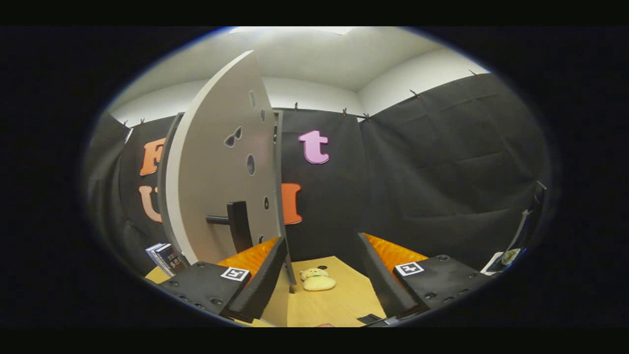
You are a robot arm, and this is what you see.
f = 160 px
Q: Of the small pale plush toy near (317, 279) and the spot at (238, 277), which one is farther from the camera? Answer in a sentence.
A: From the camera's viewpoint, the farther of the spot at (238, 277) and the small pale plush toy near (317, 279) is the small pale plush toy near (317, 279).
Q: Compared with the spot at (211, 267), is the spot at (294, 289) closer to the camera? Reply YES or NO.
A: NO.
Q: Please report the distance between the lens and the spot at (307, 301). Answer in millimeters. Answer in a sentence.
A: The estimated depth of the spot at (307, 301) from the camera is 446 mm.
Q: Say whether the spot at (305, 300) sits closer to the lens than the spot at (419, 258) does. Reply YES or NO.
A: NO.
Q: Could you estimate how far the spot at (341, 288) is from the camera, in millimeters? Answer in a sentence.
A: In camera coordinates, the spot at (341, 288) has a depth of 534 mm.
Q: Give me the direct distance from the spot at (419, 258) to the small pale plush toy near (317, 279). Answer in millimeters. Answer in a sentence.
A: The 3D distance between the spot at (419, 258) and the small pale plush toy near (317, 279) comes to 615 mm.
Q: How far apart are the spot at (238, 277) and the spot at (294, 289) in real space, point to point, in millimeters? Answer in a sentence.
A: From the spot at (238, 277) to the spot at (294, 289) it is 642 mm.
